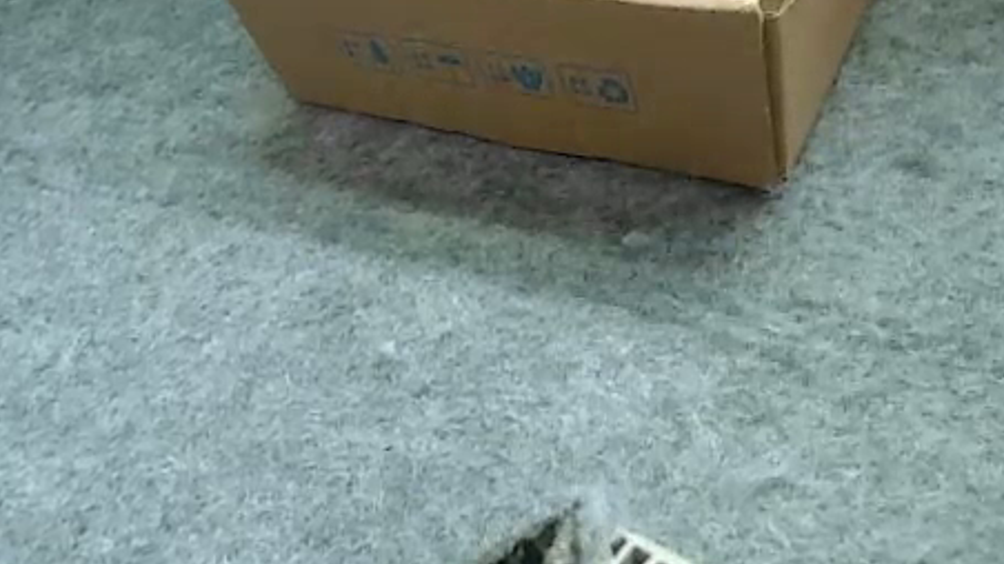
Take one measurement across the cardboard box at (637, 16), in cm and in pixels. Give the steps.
Actual span ≈ 16.0 cm
Opposite edges: (238, 16), (860, 16)
Span in pixels = 860 − 238 = 622 px
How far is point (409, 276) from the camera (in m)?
0.246
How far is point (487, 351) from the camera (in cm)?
22.8
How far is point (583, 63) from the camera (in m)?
0.225
